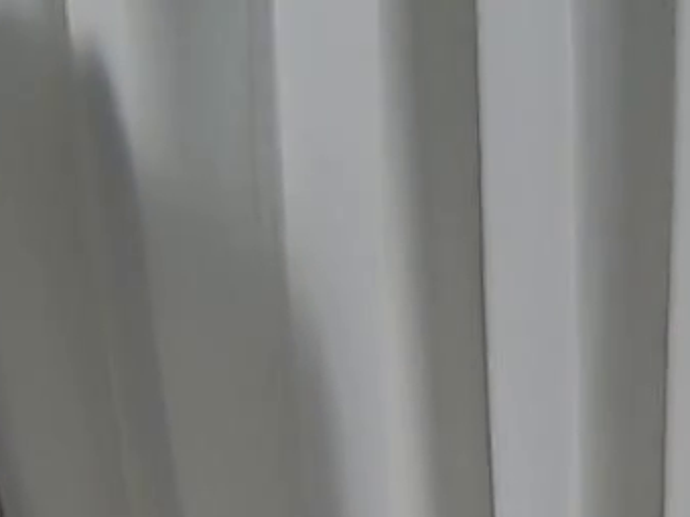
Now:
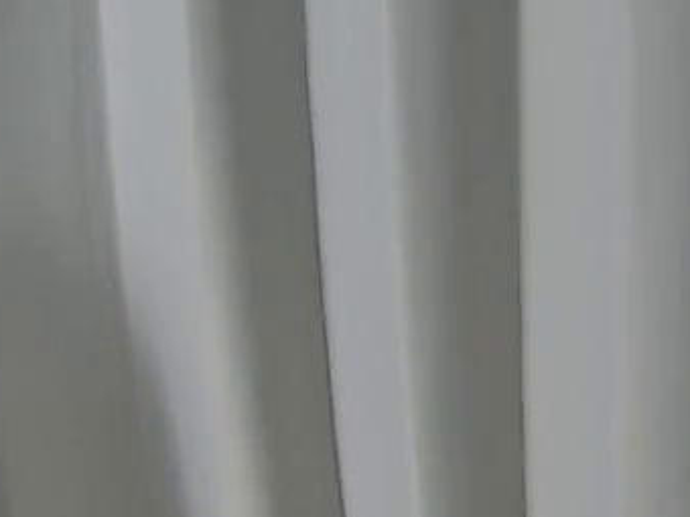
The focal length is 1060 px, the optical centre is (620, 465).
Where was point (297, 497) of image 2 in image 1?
[454, 470]
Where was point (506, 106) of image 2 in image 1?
[665, 103]
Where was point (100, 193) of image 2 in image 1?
[270, 175]
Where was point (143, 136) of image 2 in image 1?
[319, 122]
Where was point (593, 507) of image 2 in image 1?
out of view
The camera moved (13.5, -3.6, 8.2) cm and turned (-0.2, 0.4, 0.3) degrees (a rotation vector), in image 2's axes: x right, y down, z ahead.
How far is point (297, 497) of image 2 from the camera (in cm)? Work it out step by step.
Match in image 1: (454, 470)
Lens distortion: too large to triangulate
Depth ≈ 99.9 cm
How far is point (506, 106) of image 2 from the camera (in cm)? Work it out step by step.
Match in image 1: (665, 103)
Lens distortion: too large to triangulate
Depth ≈ 90.1 cm
